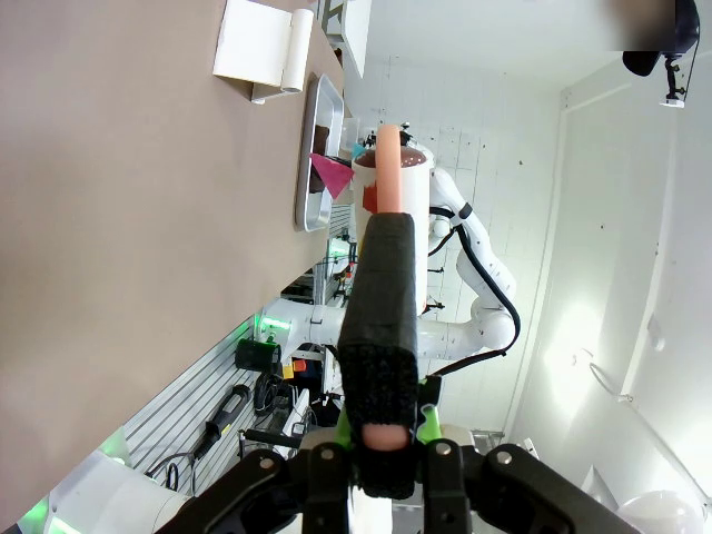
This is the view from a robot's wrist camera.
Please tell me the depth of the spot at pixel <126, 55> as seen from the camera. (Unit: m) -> 0.25 m
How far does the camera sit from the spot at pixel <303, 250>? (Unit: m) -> 0.97 m
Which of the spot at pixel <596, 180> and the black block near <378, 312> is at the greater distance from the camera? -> The spot at pixel <596, 180>
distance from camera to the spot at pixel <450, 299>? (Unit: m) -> 4.04 m
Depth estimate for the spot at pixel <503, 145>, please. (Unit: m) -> 3.84 m
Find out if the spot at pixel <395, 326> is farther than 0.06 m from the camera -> Yes
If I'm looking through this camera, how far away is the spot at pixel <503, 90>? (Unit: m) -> 3.73 m
